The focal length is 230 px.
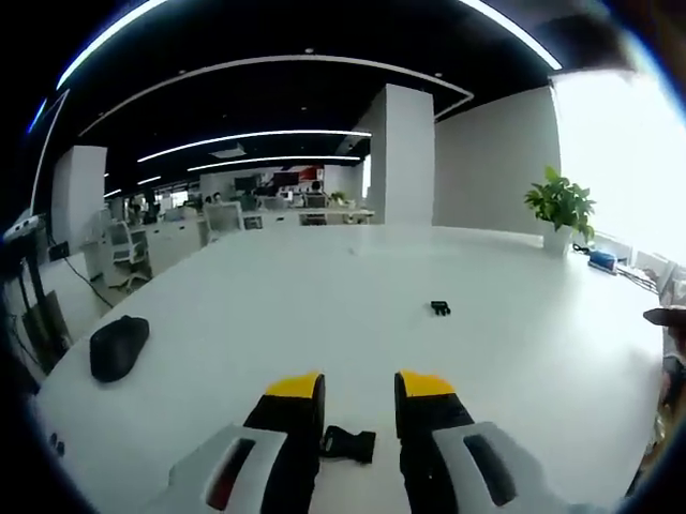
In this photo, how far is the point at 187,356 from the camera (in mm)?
155

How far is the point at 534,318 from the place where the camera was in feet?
0.721

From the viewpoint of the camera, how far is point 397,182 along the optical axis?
2906 millimetres

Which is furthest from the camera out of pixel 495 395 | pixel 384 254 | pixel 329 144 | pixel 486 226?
pixel 329 144

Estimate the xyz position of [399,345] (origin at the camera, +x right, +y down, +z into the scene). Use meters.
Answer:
(0.042, 0.069, 0.196)

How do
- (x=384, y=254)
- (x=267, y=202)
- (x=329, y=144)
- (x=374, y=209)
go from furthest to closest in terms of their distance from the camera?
(x=329, y=144) → (x=267, y=202) → (x=374, y=209) → (x=384, y=254)

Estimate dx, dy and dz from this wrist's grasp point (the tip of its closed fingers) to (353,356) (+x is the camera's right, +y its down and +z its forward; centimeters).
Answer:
(0.3, 2.2, 5.7)

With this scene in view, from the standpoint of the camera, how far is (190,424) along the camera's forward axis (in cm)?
9.1

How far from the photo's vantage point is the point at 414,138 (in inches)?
107.25

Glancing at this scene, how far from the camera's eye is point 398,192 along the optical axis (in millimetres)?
2955

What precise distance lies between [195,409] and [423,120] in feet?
11.695

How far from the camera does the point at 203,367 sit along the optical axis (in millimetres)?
146

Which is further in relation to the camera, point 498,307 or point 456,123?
point 456,123

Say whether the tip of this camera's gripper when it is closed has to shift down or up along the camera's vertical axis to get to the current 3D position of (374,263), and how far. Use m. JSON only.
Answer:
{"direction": "up", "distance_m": 0.061}

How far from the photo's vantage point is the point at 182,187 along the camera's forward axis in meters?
4.077

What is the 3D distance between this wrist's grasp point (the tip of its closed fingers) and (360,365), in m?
0.053

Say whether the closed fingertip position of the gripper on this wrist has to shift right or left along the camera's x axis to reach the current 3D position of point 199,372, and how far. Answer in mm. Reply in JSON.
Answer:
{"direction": "left", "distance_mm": 122}

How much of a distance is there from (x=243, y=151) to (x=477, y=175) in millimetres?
4943

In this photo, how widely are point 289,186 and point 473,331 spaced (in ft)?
17.874

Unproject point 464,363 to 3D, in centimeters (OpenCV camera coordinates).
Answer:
(9.4, 8.0, 16.4)

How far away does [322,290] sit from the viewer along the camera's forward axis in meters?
0.312

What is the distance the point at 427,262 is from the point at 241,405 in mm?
417

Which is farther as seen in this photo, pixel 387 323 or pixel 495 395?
pixel 387 323

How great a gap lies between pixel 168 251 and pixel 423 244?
252.2cm

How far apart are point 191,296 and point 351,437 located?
297 millimetres

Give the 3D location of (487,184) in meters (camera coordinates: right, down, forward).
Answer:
(1.824, -1.152, 2.553)

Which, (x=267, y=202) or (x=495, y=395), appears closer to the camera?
(x=495, y=395)
